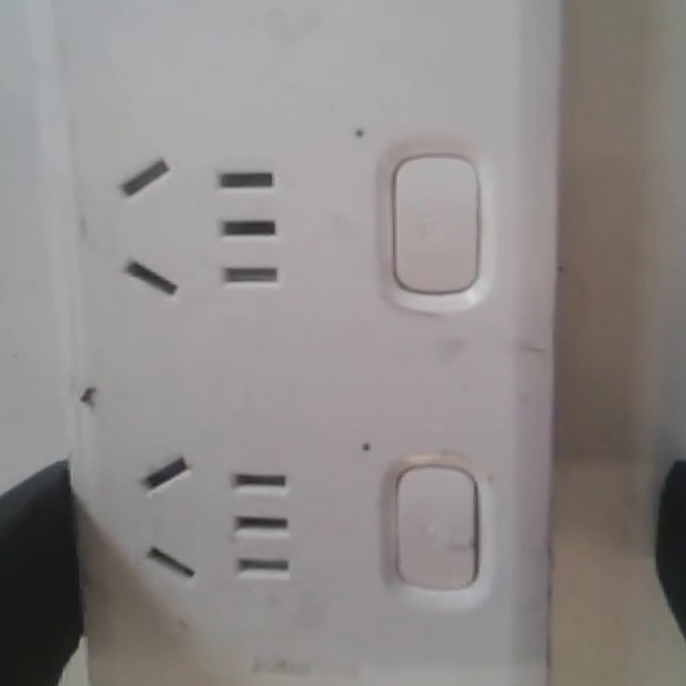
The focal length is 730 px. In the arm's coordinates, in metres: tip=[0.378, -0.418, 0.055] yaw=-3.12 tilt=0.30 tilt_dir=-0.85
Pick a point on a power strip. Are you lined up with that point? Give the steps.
Power strip: pixel (299, 368)
Going straight down, the gripper lands at: (381, 513)
Error right in the picture ≈ -0.006 m
Error up in the picture ≈ 0.028 m
Picture right, in the arm's axes = (cos(yaw), sin(yaw)) = (cos(-3.12), sin(-3.12)) = (-1.000, -0.022)
Picture up, in the arm's axes = (-sin(yaw), cos(yaw)) = (0.022, -1.000)
Move = error right × picture right + error up × picture up = -0.006 × (-1.000, -0.022) + 0.028 × (0.022, -1.000) = (0.007, -0.028) m
Target = tip + move = (0.378, -0.418) + (0.007, -0.028) = (0.385, -0.446) m
Distance to move = √(0.007² + (-0.028)²) = 0.029 m
Lined up (within 0.02 m)? 0.029 ≥ 0.02, so no
